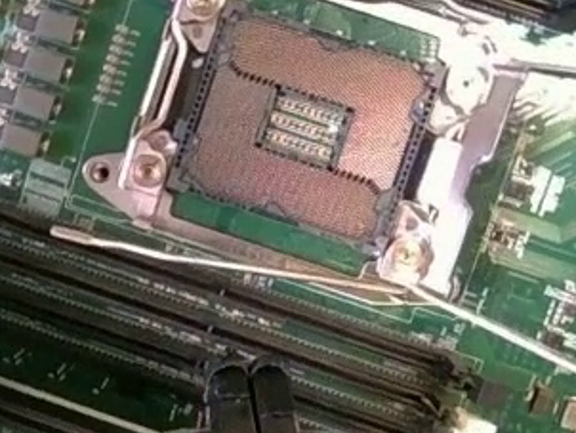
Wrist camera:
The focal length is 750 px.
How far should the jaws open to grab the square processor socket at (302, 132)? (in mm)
58
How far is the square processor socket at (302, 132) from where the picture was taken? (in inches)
7.7
